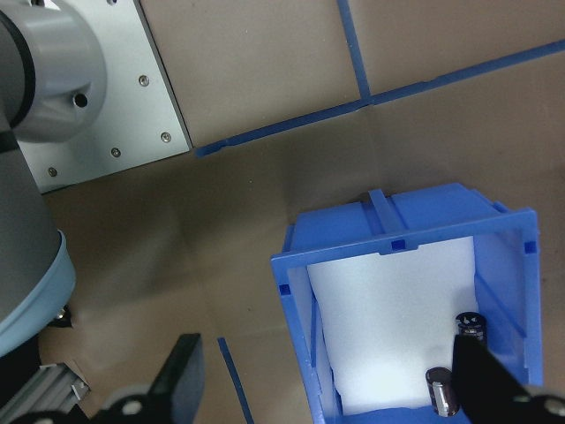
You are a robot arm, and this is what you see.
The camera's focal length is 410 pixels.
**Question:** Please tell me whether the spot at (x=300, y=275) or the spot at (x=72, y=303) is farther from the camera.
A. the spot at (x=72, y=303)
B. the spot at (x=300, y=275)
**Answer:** A

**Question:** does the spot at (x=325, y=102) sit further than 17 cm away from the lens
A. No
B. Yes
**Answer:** B

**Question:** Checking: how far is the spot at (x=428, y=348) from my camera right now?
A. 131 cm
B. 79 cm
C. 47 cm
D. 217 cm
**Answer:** C

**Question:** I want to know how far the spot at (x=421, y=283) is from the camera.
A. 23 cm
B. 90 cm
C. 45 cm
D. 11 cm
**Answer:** C

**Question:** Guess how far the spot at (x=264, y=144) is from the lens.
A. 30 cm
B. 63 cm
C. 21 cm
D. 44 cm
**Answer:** D

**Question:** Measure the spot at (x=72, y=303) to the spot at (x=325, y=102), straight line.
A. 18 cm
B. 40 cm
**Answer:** B

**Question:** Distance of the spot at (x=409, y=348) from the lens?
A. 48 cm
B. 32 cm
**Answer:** A

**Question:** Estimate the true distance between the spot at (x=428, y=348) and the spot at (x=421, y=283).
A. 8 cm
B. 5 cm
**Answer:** A

